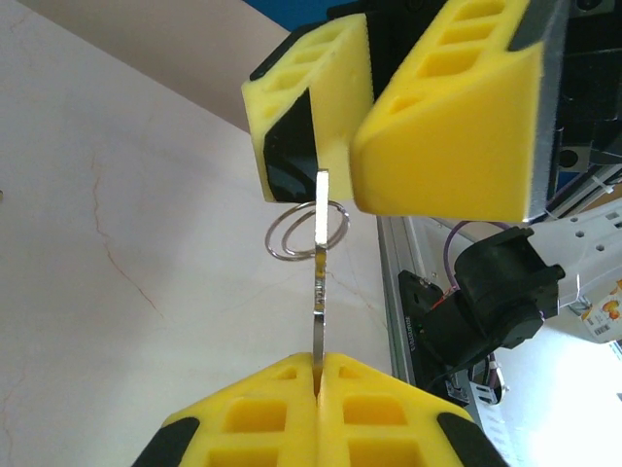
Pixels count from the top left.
1. what's the real distance pixel (x=38, y=25) to pixel (x=263, y=234)
A rough figure will do.
359 mm.
2. Depth of pixel (x=263, y=234) minus depth of pixel (x=83, y=263)? A rough figure will do.
131 mm.
3. I'd like to know which is nearer the camera: pixel (x=536, y=195) or pixel (x=225, y=107).
Pixel (x=536, y=195).
4. What's the distance between pixel (x=138, y=410) and pixel (x=225, y=107)? A rough figure will do.
465 mm.
5. Distance, pixel (x=234, y=282) to pixel (x=83, y=263)? A rough figure will do.
118 mm.
6. What's the camera's distance to pixel (x=234, y=282)? A rough figure will do.
336 mm.
7. Depth to pixel (x=38, y=25), please. A rough figure will do.
436 mm.
8. Report the depth value at pixel (x=138, y=410). A rough figure will do.
228 mm.
